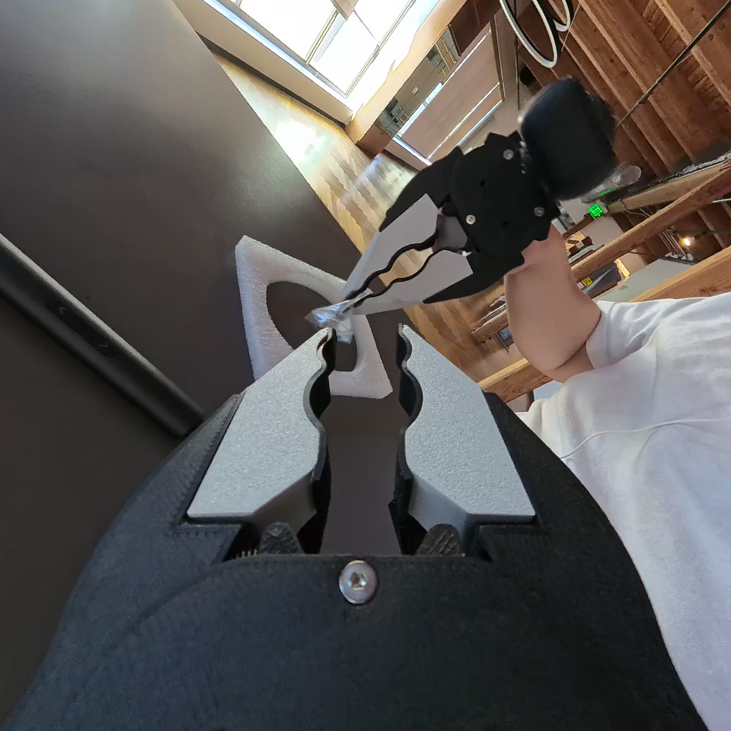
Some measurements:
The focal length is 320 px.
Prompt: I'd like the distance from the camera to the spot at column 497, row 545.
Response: Around 0.06 m

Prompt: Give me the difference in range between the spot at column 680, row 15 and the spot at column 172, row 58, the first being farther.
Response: Around 2.45 m

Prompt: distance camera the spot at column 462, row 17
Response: Around 4.51 m

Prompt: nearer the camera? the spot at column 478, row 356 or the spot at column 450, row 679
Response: The spot at column 450, row 679

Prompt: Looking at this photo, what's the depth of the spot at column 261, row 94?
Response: Around 3.49 m

